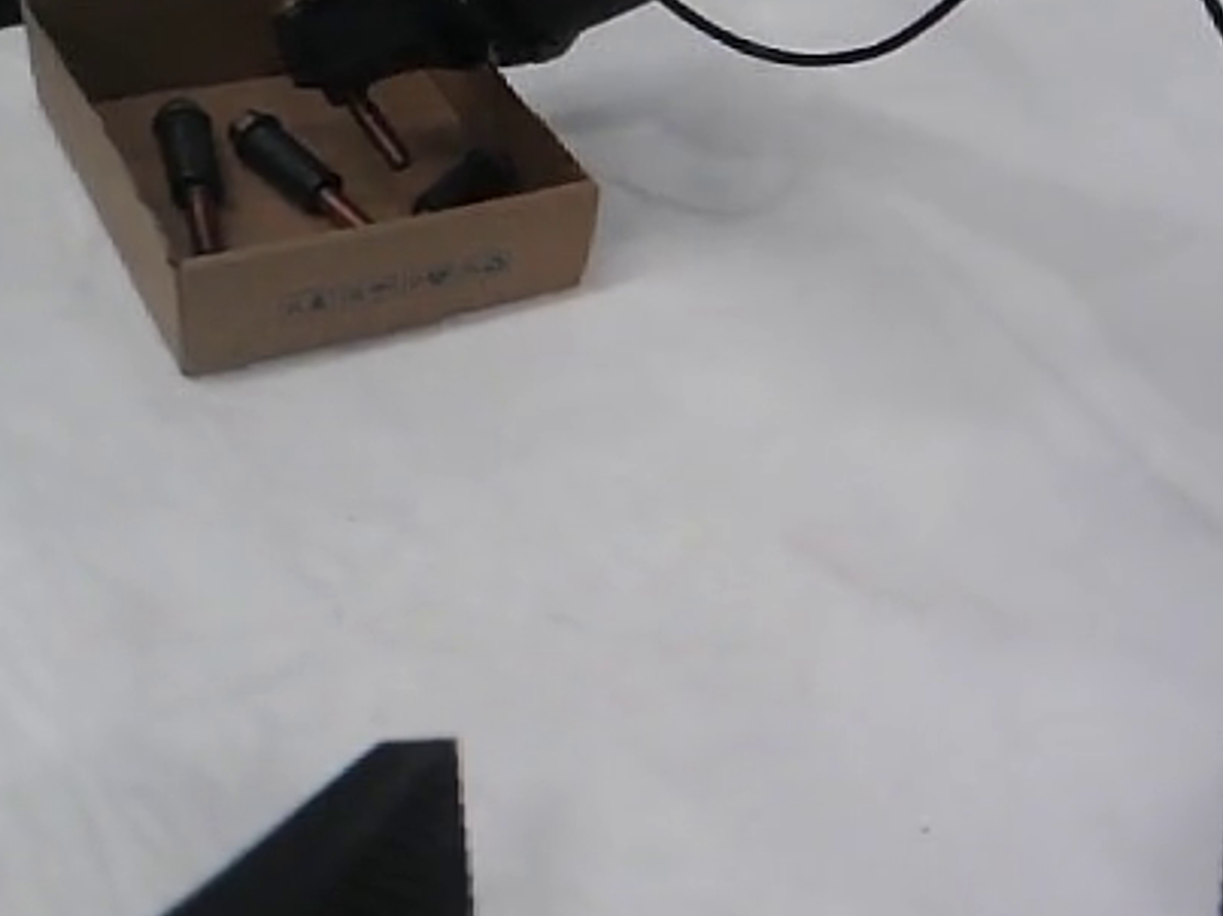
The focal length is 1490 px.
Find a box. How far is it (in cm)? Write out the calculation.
Pixel: (314, 301)
Opposite edges: (87, 189), (514, 94)
Size in the image = √((514 - 87)² + (189 - 94)²) = 437 px
Real size ≈ 14.9 cm
Distance = focal length × real size / size in the image = 1490 × 14.9 / 437 = 50.8 cm
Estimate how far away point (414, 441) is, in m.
0.49
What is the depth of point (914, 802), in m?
0.46
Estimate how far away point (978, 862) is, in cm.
45.3
